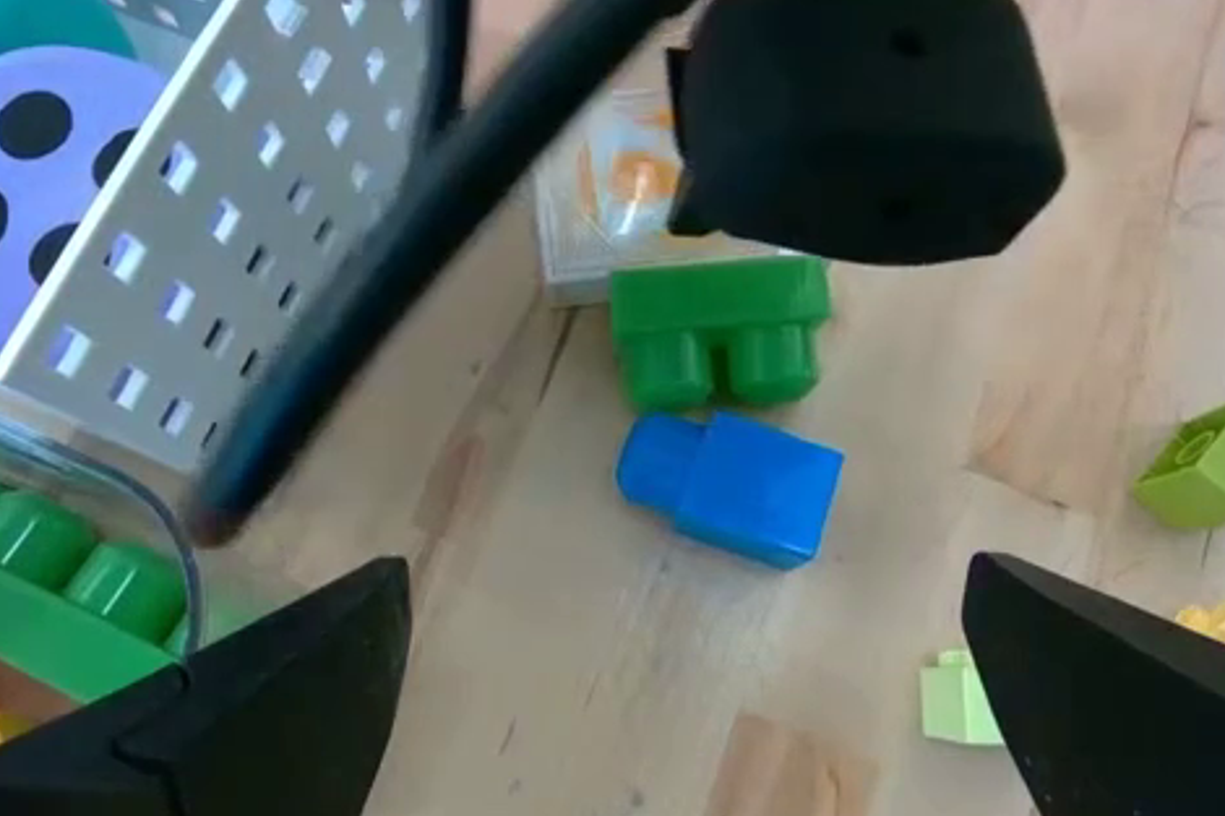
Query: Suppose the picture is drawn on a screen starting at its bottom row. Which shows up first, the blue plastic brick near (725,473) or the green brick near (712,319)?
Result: the blue plastic brick
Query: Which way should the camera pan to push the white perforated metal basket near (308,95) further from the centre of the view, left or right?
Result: right
